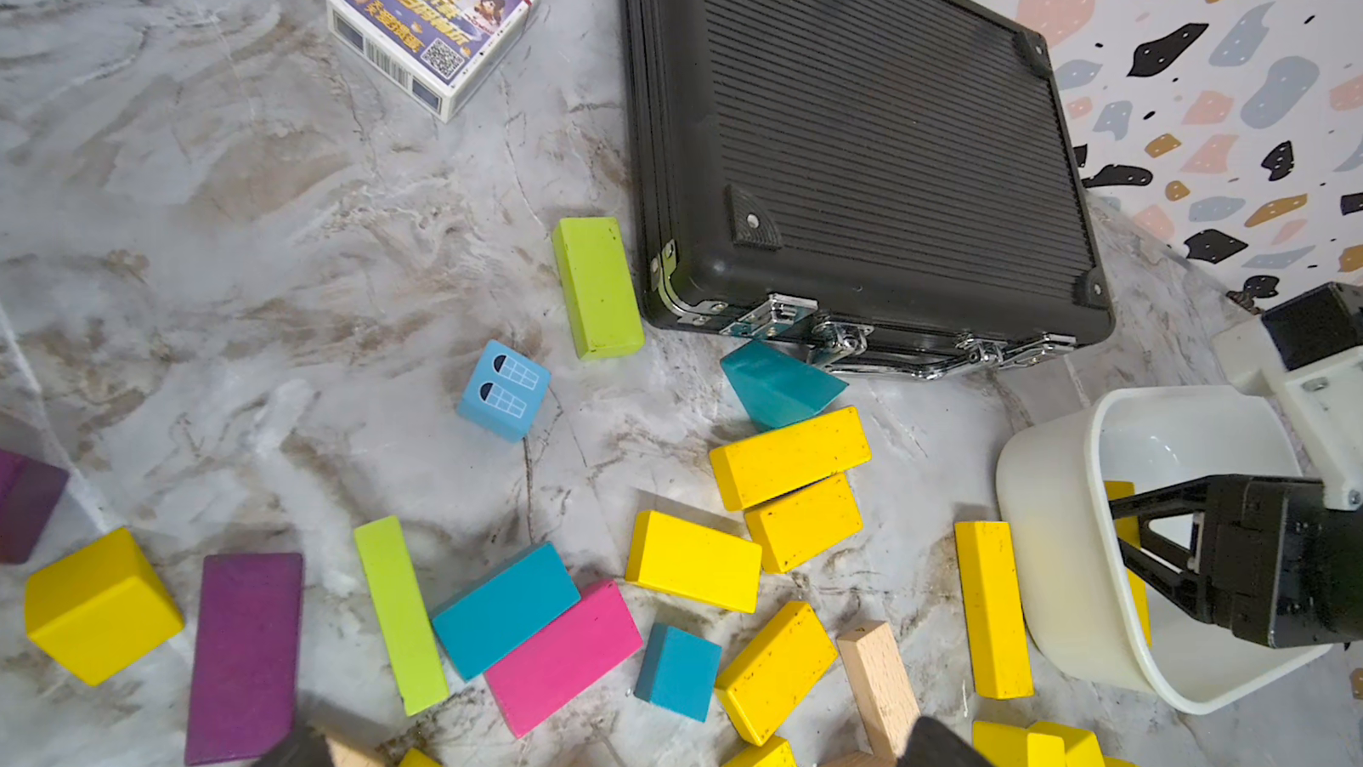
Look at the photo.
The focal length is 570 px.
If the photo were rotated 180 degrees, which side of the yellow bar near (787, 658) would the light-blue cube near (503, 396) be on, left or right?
right
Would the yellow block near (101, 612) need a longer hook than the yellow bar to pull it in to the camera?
no
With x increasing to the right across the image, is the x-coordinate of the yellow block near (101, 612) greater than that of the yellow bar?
no
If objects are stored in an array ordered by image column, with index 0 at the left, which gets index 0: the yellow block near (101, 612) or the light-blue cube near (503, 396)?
the yellow block
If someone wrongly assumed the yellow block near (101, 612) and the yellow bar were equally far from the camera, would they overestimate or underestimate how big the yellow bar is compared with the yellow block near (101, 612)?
underestimate
